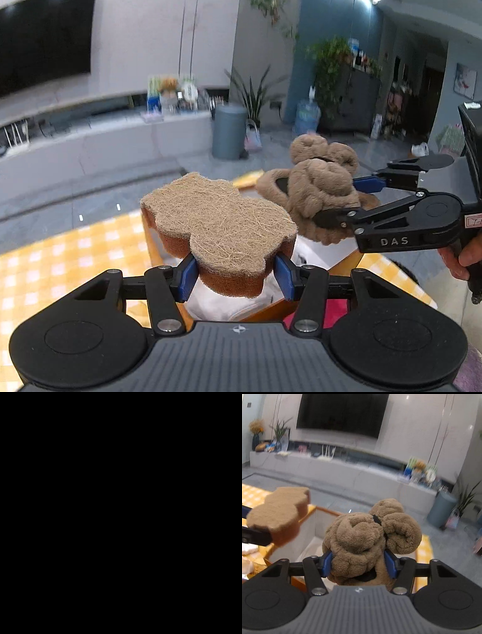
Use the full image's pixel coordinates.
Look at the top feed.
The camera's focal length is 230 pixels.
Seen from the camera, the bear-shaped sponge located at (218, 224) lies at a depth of 14 centimeters.
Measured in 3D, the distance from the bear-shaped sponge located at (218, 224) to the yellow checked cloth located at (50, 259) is 40 centimeters.
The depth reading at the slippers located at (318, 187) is 20 centimeters.
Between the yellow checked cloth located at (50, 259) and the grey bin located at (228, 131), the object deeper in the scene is the grey bin.
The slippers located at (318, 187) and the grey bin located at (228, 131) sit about 150 centimeters from each other.
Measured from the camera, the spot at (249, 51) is 180 centimeters away.
